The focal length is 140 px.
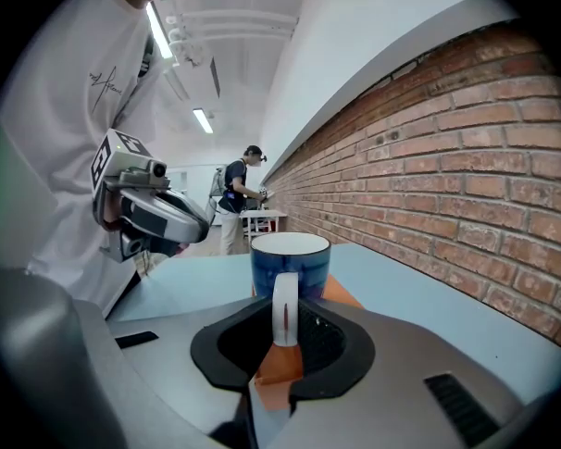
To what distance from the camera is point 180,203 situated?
0.512ft

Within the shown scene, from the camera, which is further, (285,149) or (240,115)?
(240,115)

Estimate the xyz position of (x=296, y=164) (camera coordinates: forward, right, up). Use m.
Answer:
(1.338, 0.159, 0.604)

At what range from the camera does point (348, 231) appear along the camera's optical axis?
64.4 cm

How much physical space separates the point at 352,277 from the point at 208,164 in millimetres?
4344

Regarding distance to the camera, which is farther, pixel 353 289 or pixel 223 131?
pixel 223 131

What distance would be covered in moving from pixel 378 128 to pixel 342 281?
569 mm

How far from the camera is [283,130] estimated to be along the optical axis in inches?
48.94

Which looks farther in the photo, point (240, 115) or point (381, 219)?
point (240, 115)

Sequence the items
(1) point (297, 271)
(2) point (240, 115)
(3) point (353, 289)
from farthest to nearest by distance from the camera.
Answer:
(2) point (240, 115)
(3) point (353, 289)
(1) point (297, 271)

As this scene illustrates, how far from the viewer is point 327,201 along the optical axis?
83.0 cm

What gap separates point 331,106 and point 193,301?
0.890 metres

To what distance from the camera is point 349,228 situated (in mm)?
639

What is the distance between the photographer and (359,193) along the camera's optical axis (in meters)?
0.559

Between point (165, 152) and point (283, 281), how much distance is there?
15.862 ft

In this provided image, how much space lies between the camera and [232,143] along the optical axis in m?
3.558

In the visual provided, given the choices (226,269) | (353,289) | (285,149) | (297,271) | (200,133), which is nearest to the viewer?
(297,271)

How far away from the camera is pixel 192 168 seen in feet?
11.464

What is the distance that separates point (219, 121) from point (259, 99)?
1212 millimetres

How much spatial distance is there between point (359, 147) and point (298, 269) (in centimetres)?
65.4

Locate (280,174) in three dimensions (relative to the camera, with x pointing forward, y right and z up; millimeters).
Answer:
(2064, -9, 760)

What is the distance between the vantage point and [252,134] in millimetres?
3596

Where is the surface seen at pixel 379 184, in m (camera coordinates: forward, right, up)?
(0.453, 0.371, 0.153)
